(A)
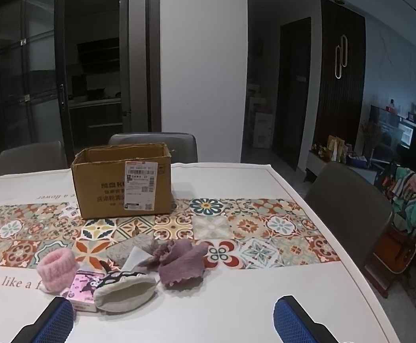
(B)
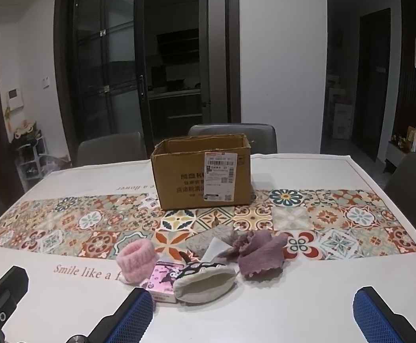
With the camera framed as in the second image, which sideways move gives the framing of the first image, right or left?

right

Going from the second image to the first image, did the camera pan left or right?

right

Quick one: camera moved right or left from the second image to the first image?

right

